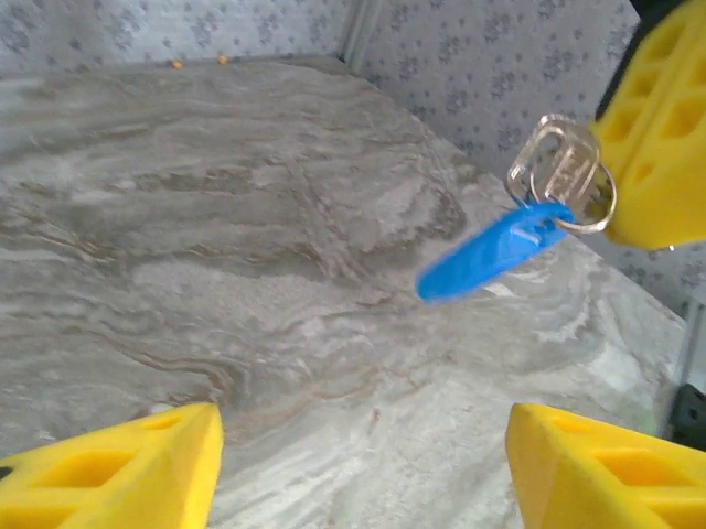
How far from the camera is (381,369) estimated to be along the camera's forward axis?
1.194 feet

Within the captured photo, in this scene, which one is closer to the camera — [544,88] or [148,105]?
[148,105]

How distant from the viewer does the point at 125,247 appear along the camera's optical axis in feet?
1.179

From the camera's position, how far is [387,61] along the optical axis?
32.39 inches

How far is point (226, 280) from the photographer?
14.67 inches

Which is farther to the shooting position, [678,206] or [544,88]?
[544,88]

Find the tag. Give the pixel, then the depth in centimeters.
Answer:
(491,254), 10.7 centimeters

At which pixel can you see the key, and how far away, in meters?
(562, 164), 0.107 meters

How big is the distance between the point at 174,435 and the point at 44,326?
0.286m

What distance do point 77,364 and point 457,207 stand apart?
45.8 cm

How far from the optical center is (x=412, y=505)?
0.296 metres

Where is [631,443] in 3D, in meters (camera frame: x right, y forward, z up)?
(0.045, 0.070, -0.029)

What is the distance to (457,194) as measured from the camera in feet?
1.981

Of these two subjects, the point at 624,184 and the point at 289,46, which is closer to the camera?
the point at 624,184

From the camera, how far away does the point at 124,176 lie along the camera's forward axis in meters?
0.413

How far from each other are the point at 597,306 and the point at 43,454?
22.95 inches

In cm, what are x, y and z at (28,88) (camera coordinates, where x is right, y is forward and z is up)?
(-34.9, 45.3, 18.7)

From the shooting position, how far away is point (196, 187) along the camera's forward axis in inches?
17.18

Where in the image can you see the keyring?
[584,211]

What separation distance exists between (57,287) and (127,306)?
5.0cm
